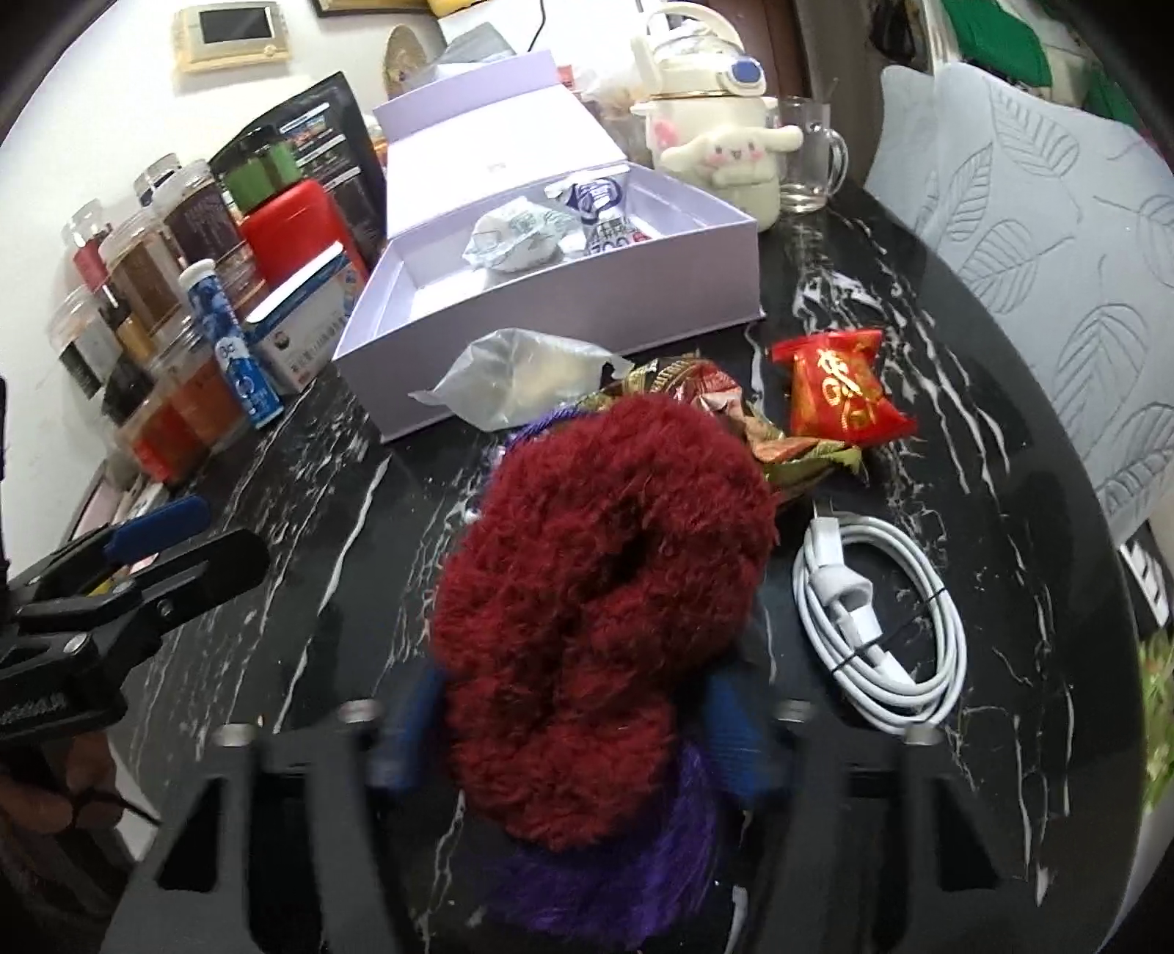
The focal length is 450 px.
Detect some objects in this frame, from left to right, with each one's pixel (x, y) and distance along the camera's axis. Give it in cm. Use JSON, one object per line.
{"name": "blue cylindrical tube", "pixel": [213, 313], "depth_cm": 23.6}
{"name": "lavender cardboard box", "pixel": [461, 147], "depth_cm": 35.2}
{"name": "clear plastic bag", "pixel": [505, 378], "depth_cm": 15.0}
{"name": "clear plastic bag", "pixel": [522, 234], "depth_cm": 29.0}
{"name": "coiled white cable", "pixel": [833, 601], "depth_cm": 11.2}
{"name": "red snack packet", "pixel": [836, 393], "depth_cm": 14.3}

